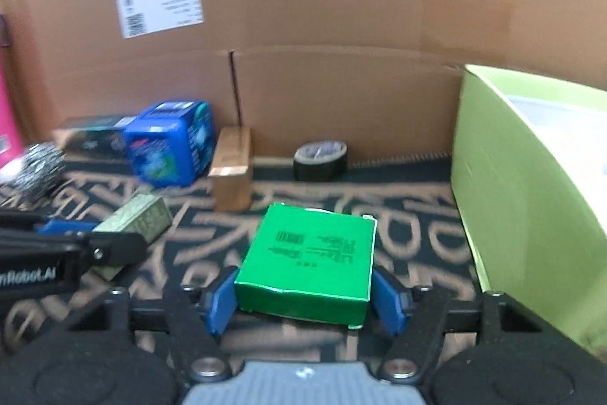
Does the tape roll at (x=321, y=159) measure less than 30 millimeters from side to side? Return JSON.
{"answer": false}
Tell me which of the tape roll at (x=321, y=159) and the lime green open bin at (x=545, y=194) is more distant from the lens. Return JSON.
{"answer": "tape roll"}
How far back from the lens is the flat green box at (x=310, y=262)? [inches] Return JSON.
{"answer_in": 5}
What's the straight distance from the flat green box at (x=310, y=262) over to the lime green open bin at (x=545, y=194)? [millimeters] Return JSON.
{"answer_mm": 99}
